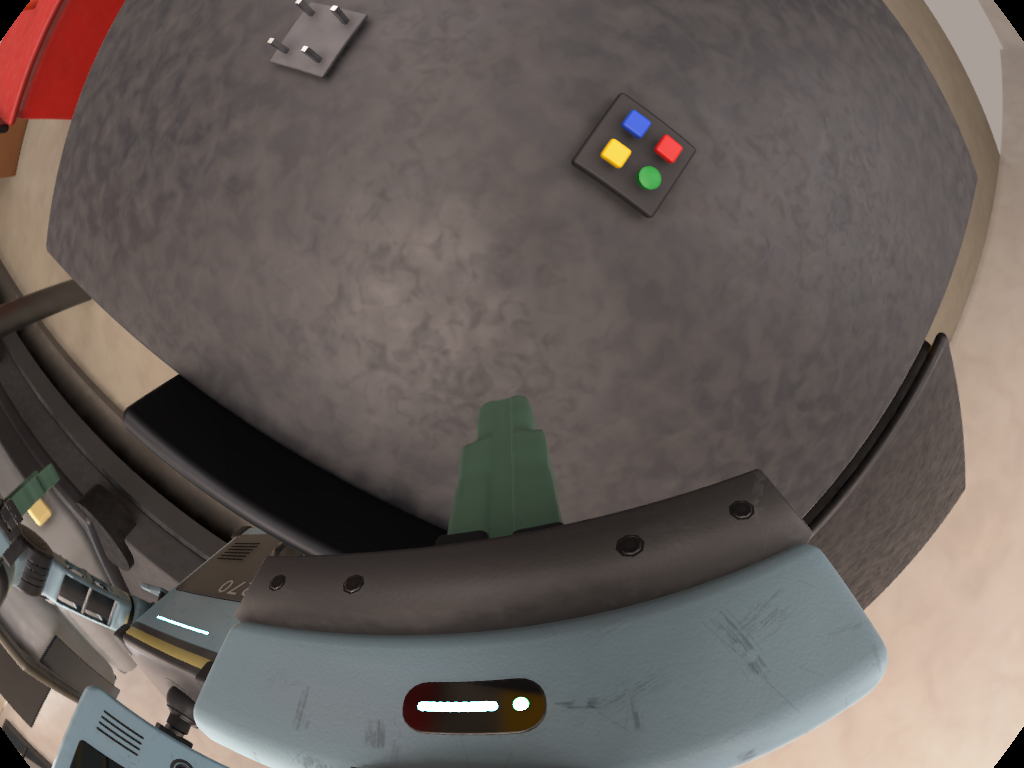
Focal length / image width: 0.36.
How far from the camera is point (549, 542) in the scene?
60 mm

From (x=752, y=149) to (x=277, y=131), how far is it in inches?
23.78

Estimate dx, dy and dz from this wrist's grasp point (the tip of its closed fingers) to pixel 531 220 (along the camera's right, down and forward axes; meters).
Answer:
(0.023, -0.197, 0.234)

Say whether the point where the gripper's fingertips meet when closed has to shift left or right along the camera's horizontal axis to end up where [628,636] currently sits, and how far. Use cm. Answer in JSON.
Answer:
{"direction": "right", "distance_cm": 1.7}

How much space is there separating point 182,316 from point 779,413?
0.961 meters

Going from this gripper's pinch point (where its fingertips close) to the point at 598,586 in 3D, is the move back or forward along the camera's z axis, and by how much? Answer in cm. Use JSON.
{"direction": "back", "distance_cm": 10.3}

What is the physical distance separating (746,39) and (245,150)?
2.248ft

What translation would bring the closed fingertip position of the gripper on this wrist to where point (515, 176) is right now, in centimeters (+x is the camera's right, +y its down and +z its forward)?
(0.5, -24.3, 21.4)

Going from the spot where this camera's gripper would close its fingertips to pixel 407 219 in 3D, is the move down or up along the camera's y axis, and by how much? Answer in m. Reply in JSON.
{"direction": "up", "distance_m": 0.201}

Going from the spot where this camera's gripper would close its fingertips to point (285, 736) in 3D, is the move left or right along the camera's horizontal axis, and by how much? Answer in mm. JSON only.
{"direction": "left", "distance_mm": 31}

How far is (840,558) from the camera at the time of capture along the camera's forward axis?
2.313 feet

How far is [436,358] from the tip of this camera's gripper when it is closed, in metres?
0.314

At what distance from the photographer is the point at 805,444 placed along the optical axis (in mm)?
522

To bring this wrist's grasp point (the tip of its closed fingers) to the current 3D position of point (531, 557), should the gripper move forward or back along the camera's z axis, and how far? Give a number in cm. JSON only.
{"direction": "back", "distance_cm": 9.4}

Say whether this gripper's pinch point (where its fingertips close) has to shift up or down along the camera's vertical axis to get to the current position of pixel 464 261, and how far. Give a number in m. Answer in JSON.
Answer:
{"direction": "up", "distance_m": 0.154}

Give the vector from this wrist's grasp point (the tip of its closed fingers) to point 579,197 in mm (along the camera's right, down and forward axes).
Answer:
(77, -224, 224)

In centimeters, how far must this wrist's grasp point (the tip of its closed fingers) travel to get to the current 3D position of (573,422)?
34.8

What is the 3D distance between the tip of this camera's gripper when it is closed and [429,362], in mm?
318

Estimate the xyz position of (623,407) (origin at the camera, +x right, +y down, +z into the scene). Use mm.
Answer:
(149, 31, 480)

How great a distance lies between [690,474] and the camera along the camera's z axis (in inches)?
20.92
